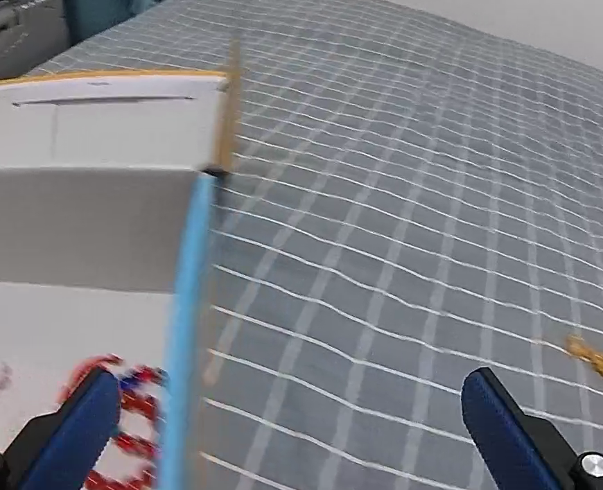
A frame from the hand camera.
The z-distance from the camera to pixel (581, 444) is twenty-five centimetres.
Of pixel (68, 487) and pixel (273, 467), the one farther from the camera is pixel (273, 467).
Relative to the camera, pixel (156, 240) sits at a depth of twenty-nine centimetres.
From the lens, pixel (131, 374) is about twenty-six centimetres away.
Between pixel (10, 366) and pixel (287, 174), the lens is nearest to pixel (10, 366).
